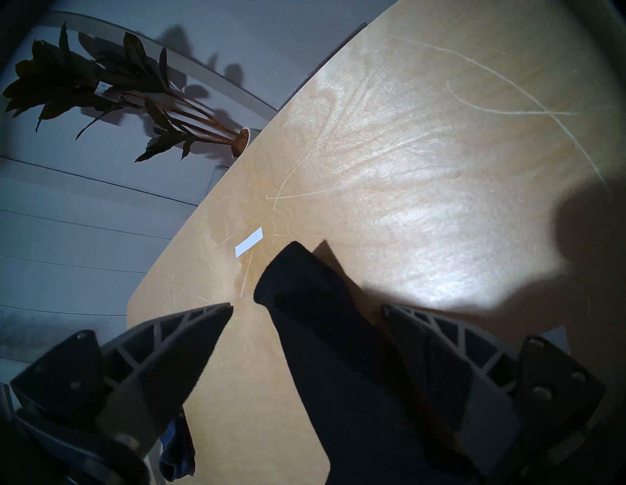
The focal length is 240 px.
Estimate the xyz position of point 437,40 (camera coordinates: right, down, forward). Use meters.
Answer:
(0.074, -0.117, 0.115)

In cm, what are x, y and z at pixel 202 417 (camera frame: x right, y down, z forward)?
(-12.0, 19.7, 23.7)

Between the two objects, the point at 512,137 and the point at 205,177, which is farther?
the point at 205,177

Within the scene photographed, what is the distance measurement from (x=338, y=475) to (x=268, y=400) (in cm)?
7.4

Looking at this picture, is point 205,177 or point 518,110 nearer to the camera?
point 518,110

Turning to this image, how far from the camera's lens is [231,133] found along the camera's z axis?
1391 millimetres

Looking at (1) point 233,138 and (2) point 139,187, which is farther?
(2) point 139,187

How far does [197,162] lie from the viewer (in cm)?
185.5

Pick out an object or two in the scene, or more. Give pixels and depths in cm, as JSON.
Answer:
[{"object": "black sock", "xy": [321, 324], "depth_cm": 12.4}]

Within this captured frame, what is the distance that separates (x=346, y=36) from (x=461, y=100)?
5.372 feet

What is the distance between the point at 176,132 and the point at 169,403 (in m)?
1.444

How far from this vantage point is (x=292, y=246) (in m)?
0.139

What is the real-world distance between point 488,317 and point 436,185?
63 millimetres

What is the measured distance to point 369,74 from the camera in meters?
0.146

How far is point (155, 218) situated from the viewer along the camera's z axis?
6.872 ft

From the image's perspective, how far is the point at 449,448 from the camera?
0.083 metres

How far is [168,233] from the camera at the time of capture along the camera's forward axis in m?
2.329

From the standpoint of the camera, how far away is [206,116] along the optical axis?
1275 millimetres
